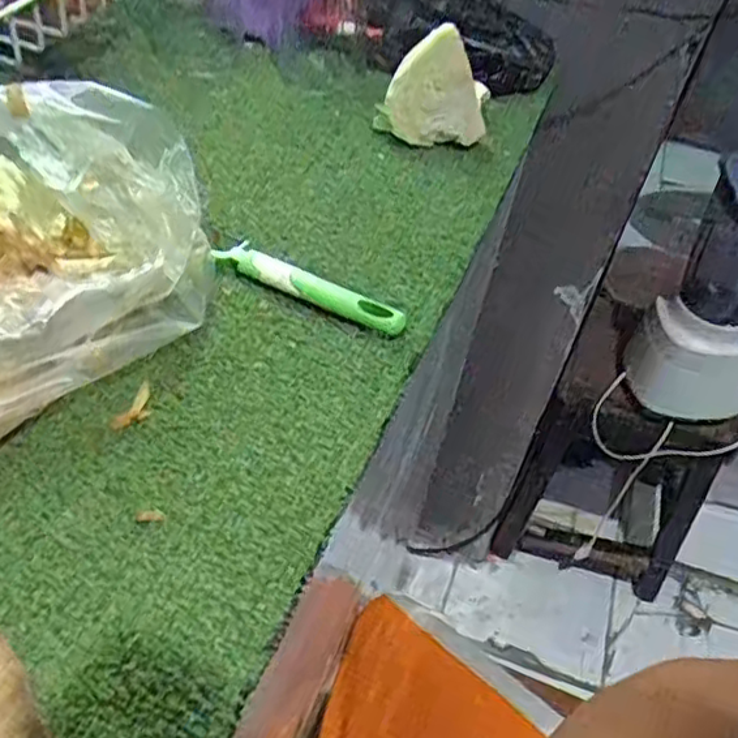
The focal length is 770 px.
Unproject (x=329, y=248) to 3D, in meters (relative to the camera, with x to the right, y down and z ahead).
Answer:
(-0.026, -0.080, 0.509)

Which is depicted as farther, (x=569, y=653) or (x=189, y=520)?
(x=569, y=653)

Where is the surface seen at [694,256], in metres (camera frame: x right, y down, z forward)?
(0.428, -0.148, 1.011)

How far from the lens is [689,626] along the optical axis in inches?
54.96

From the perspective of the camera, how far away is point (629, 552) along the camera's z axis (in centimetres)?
138.1

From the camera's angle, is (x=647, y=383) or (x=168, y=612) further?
(x=647, y=383)

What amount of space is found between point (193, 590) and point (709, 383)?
1.012 metres

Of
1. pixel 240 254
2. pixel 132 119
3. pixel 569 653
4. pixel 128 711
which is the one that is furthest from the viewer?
pixel 569 653

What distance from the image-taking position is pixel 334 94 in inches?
26.00

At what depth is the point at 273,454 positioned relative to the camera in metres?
0.386

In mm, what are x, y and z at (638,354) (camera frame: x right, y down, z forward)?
(392, -22, 1118)

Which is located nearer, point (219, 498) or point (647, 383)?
point (219, 498)

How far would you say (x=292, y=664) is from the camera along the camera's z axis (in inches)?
26.11

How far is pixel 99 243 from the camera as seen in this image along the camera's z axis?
1.437ft

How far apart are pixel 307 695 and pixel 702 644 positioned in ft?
3.305

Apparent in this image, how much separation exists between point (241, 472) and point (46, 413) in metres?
0.105

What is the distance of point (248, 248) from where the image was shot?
18.87 inches

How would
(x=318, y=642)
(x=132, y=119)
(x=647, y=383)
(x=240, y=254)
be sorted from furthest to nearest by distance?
(x=647, y=383) → (x=318, y=642) → (x=240, y=254) → (x=132, y=119)

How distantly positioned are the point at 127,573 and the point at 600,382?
982mm

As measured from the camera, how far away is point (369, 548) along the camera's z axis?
1.376 m

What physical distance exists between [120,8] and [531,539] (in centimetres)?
116.1

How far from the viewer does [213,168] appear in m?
0.557

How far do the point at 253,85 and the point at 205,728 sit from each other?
52.7 cm
